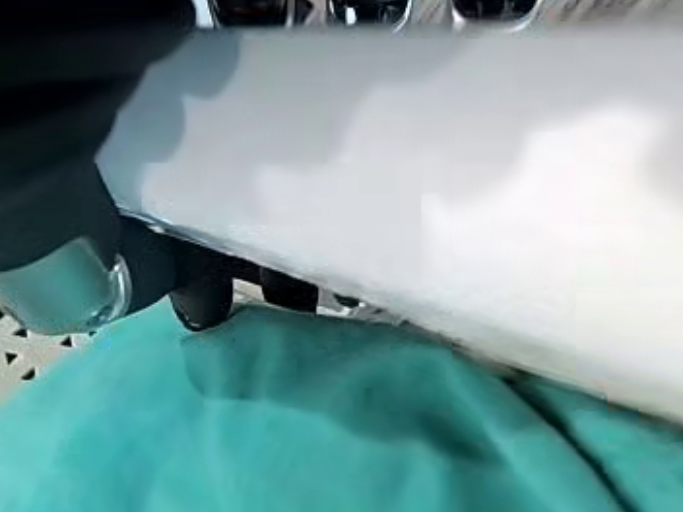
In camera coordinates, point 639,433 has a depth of 0.093 metres.
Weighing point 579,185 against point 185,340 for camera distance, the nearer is point 579,185.
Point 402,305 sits 0.077 metres from the camera.
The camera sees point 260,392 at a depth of 0.110 metres.
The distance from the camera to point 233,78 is 0.079 metres.
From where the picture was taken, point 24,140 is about 0.062 metres away.
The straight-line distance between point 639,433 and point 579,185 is 0.050 metres.
